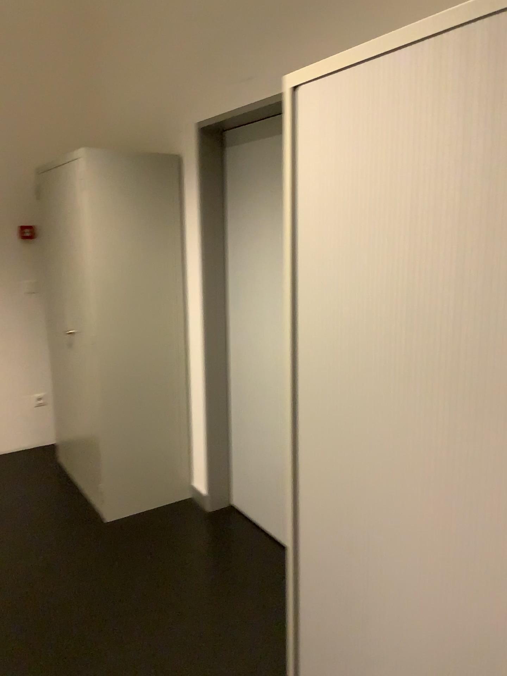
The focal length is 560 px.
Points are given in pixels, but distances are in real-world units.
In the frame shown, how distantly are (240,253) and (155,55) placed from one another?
1.26 meters

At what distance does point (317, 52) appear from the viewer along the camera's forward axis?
1965 mm

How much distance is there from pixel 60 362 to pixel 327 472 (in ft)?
8.27

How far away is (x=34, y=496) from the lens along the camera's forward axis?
321 centimetres

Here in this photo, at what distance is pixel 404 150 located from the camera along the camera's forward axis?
3.78ft

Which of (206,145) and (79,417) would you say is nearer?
(206,145)

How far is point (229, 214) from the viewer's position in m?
2.82

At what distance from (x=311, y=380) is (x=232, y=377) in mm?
1473

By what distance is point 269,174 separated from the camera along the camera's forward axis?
8.17ft

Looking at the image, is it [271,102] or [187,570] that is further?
[187,570]

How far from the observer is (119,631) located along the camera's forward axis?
213 centimetres

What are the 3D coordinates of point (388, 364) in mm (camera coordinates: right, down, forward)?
(304, 76, 1260)

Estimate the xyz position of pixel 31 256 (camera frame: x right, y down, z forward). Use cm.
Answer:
(-150, -51, 383)

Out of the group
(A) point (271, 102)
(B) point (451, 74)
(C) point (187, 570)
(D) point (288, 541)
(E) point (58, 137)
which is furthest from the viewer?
(E) point (58, 137)

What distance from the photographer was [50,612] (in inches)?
87.8

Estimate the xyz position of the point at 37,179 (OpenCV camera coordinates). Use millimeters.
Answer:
(-1393, -976, 3637)

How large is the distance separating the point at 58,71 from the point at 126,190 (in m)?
1.57

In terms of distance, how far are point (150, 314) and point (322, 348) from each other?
167 cm

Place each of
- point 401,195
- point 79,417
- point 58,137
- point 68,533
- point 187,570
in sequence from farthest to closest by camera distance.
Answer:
point 58,137, point 79,417, point 68,533, point 187,570, point 401,195

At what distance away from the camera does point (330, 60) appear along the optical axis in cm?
129

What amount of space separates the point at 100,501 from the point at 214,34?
2385 mm

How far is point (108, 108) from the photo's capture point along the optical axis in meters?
3.75

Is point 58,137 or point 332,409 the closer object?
point 332,409
